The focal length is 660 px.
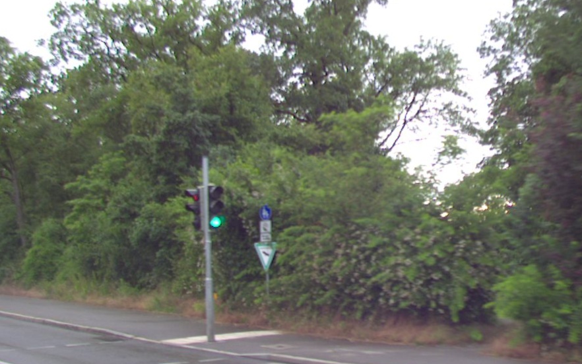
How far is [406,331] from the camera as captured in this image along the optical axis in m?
13.2

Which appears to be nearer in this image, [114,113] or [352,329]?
[352,329]

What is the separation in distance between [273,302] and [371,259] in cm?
347

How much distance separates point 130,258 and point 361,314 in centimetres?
1904

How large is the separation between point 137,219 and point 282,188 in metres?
11.8

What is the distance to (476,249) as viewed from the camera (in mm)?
13527

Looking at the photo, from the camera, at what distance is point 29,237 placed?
4863cm

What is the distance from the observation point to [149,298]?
26.2 metres

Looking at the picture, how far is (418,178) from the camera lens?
617 inches

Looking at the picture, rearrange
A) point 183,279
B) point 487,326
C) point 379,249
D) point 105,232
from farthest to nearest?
1. point 105,232
2. point 183,279
3. point 379,249
4. point 487,326

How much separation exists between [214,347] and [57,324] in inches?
314

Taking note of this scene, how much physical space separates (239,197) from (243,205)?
0.24 m

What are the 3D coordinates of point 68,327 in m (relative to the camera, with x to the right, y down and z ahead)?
(-5.84, 3.78, 18.01)

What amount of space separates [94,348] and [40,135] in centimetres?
4325

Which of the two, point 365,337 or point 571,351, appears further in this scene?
point 365,337

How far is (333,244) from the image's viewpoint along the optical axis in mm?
14982

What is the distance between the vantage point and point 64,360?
11.7m

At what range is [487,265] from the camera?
14223 mm

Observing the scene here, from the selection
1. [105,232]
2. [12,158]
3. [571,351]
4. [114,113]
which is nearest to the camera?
[571,351]

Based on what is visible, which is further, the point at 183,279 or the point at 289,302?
the point at 183,279

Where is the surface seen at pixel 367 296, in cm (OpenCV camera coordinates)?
(169, 244, 1423)

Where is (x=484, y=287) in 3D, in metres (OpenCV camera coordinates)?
(4.06, 2.14, 13.35)

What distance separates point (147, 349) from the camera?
43.6 feet
